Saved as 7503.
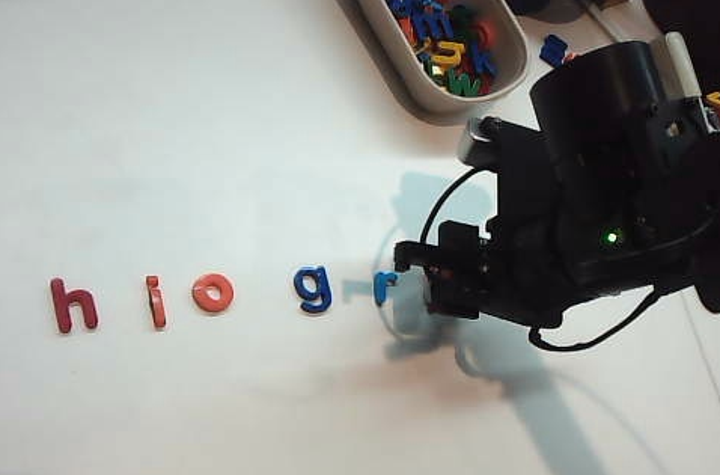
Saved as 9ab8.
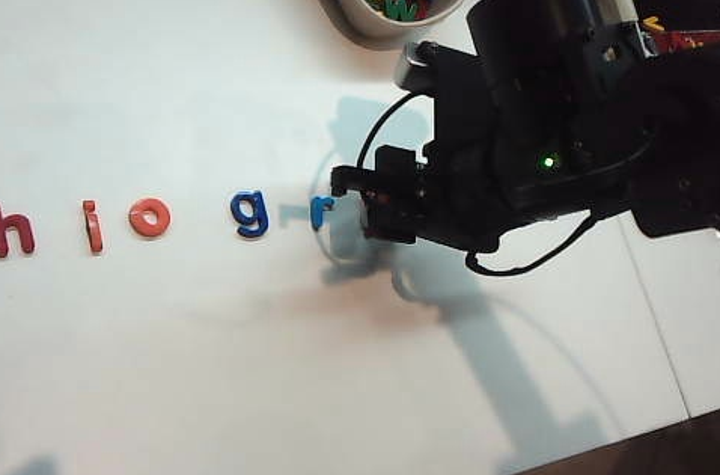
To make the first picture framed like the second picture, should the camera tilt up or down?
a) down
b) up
a)

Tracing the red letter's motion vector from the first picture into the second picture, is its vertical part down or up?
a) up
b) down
a)

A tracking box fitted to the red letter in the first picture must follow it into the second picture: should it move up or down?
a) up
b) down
a)

